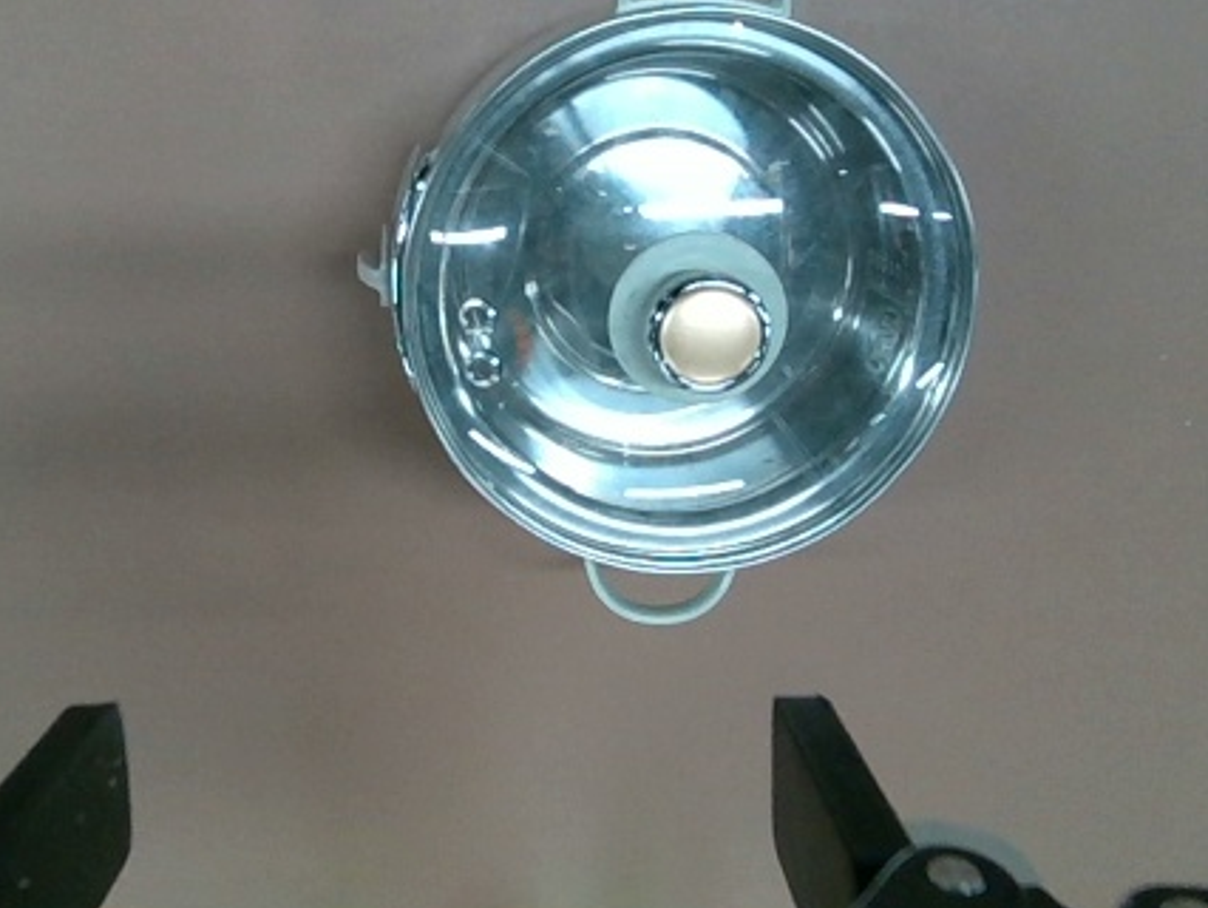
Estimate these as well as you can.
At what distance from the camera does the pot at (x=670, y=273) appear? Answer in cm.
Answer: 41.6
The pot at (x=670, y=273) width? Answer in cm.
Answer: 24.2
